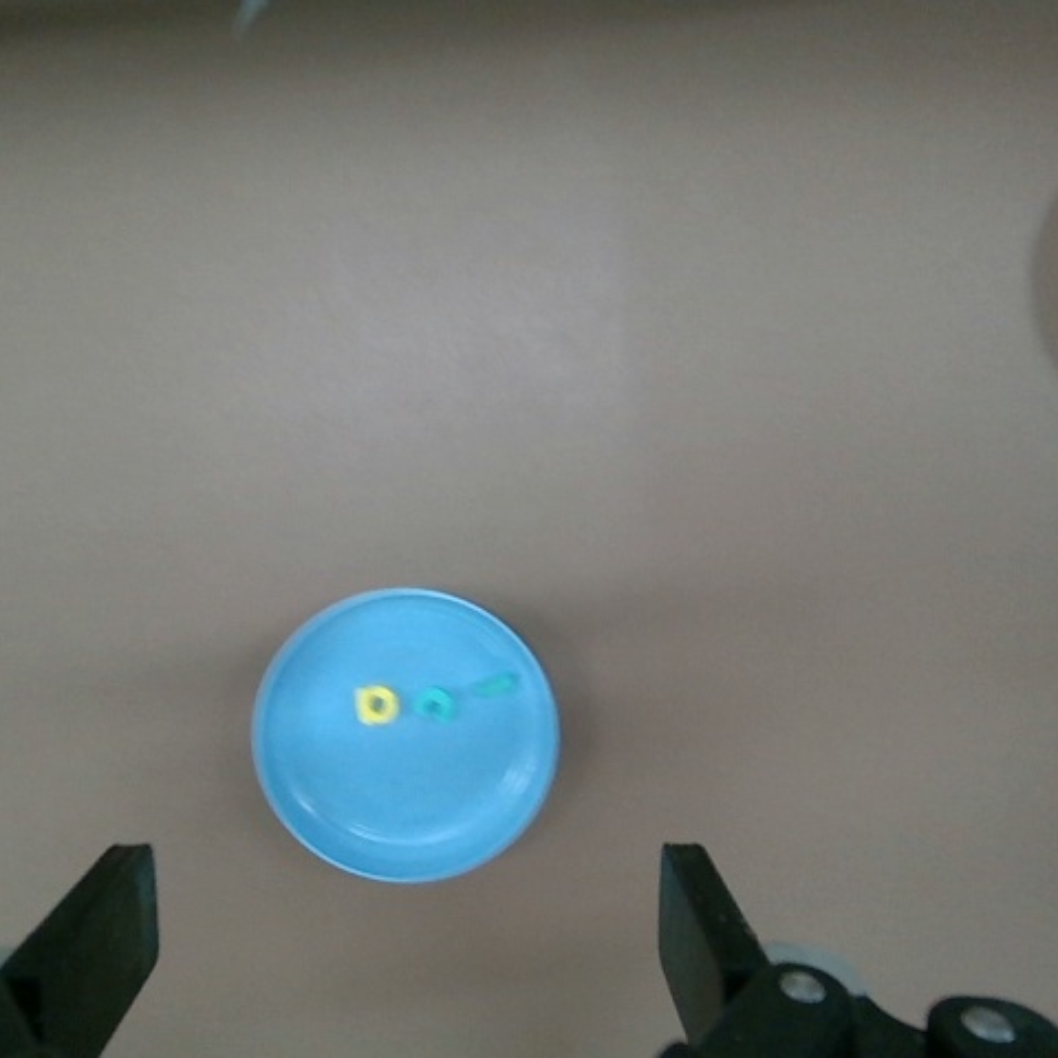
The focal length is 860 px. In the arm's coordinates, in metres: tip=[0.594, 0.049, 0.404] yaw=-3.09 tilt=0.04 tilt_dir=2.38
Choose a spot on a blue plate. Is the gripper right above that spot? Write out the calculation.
Blue plate: at (406, 737)
Where the gripper would land: (433, 560)
Gap right in the image ≈ -0.021 m
Gap up in the image ≈ -0.119 m
Image right, in the arm's axes = (cos(yaw), sin(yaw)) = (cos(-3.09), sin(-3.09)) = (-0.999, -0.052)
Image up, in the arm's axes = (-sin(yaw), cos(yaw)) = (0.052, -0.999)
Move = gap right · image right + gap up · image up = -0.021 · (-0.999, -0.052) + (-0.119) · (0.052, -0.999) = (0.015, 0.120) m
New position = tip + move = (0.594, 0.049) + (0.015, 0.120) = (0.609, 0.169) m
Length of the move = √(0.015² + 0.120²) = 0.121 m
Lined up (within 0.02 m)? 0.121 ≥ 0.02, so no
